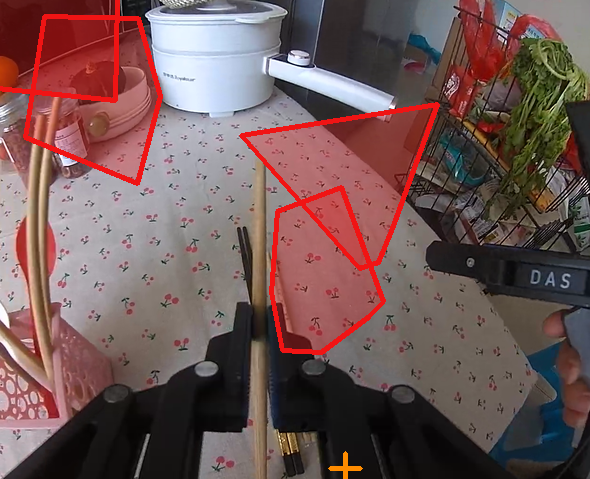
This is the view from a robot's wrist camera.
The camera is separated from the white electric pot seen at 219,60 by fourteen inches.
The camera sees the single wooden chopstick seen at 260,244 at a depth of six inches.
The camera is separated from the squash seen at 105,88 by thirteen inches.
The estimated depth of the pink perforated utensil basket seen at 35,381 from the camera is five inches.
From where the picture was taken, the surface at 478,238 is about sixteen inches away.
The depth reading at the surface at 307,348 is four inches.
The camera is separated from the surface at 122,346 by eight inches.
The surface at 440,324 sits eleven inches from the camera.
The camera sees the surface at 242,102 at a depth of seventeen inches.
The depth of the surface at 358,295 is eleven inches.
